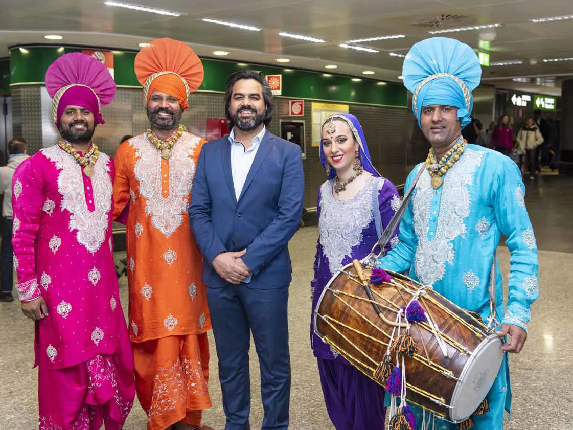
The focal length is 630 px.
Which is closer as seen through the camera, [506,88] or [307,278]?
[307,278]

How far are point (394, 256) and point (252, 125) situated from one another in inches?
40.7

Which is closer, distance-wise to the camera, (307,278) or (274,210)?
(274,210)

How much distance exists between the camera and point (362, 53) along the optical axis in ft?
39.1

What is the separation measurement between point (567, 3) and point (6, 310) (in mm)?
7406

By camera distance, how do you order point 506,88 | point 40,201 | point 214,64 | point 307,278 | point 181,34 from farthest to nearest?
point 506,88 > point 214,64 > point 181,34 > point 307,278 > point 40,201

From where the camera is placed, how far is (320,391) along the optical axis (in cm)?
431

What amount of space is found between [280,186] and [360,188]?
41 cm

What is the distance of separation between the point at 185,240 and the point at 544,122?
89.8ft

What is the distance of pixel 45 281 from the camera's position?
3153 millimetres

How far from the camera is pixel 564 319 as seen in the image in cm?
597

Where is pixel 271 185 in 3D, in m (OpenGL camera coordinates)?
(-0.08, 0.15, -3.19)

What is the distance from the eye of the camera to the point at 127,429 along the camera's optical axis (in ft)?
12.2

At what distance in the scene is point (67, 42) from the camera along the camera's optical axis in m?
9.56

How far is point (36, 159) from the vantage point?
10.3 ft

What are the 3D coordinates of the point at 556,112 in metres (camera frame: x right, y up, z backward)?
(13.78, 5.21, -32.42)

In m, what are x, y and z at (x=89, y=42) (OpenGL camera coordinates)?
(-3.05, 2.67, -9.74)

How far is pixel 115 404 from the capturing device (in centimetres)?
334

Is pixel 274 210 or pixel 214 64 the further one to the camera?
pixel 214 64

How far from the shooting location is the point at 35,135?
9882 mm

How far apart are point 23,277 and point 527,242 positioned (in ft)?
7.50

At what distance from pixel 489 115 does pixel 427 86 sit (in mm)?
21562

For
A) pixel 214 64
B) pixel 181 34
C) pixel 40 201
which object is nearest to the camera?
pixel 40 201
